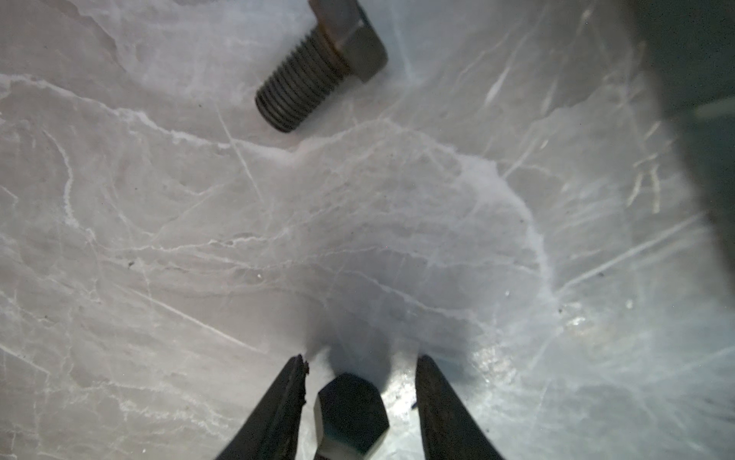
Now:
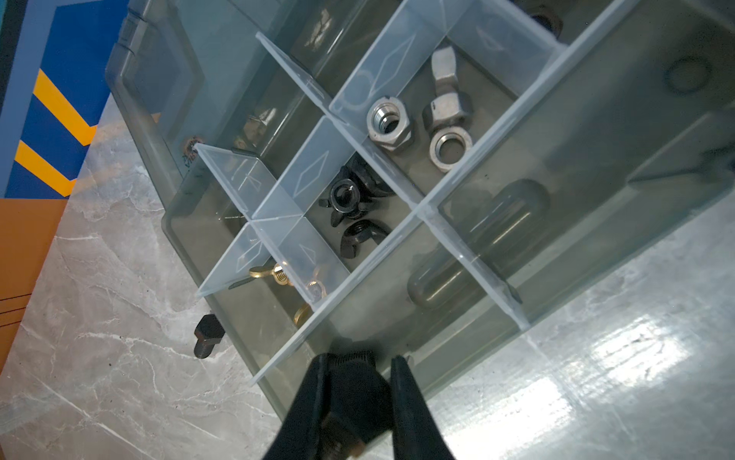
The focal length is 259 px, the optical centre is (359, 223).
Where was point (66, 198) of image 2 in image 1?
out of view
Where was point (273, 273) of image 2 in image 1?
out of view
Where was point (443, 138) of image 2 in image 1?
out of view
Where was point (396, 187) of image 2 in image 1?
out of view
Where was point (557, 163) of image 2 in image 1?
out of view
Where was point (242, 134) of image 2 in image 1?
out of view
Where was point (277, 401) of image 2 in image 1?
out of view
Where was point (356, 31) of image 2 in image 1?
out of view
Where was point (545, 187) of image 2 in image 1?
out of view
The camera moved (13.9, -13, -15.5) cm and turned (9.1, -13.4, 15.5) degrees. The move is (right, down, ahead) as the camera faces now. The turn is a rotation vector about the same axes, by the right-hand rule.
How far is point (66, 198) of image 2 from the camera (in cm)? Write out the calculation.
Match in image 1: out of view, so can't triangulate
Estimated depth ~ 34.7 cm
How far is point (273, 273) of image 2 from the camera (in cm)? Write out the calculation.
Match in image 1: out of view, so can't triangulate
Estimated depth ~ 20.1 cm
